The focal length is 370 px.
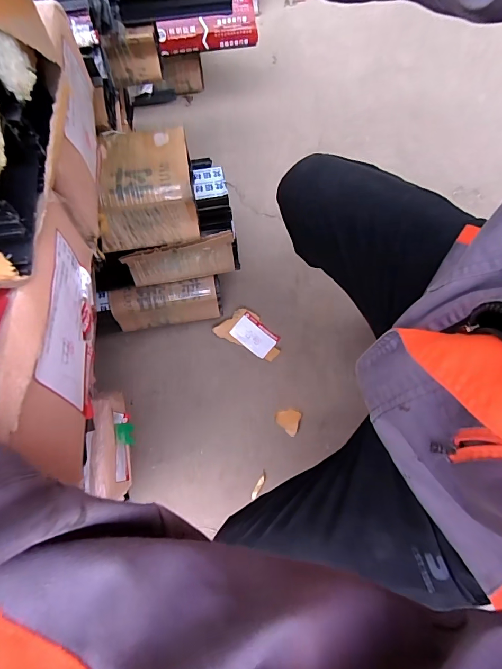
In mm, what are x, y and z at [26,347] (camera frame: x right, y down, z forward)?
(-104, 6, 170)

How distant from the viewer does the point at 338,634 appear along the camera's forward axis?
0.115m

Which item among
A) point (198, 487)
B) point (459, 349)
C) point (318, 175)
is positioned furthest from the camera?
point (198, 487)

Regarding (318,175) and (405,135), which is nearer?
(318,175)

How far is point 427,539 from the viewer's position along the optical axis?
1.241ft

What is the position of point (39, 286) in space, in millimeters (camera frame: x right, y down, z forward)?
(-108, -25, 188)

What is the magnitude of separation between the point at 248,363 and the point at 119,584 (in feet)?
2.210

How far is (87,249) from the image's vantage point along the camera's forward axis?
282 mm

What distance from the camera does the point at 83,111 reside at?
0.288 metres

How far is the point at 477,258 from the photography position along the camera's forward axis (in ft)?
0.814

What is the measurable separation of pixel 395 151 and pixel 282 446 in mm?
802

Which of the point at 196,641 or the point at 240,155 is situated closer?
the point at 196,641

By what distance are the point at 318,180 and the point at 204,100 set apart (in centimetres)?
62.9

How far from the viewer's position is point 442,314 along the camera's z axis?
10.92 inches

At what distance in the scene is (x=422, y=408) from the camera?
298mm

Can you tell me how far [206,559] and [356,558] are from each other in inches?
12.05

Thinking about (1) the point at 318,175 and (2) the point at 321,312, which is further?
(2) the point at 321,312

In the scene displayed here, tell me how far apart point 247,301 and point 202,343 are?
0.136 m

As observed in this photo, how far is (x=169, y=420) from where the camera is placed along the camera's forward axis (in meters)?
0.737

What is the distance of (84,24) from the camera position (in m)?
0.352

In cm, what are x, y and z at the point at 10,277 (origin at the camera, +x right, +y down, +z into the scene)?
(-11.2, -2.7, 17.1)

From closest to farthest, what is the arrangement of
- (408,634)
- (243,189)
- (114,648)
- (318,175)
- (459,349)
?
1. (114,648)
2. (408,634)
3. (459,349)
4. (318,175)
5. (243,189)

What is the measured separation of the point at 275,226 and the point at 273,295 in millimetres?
183
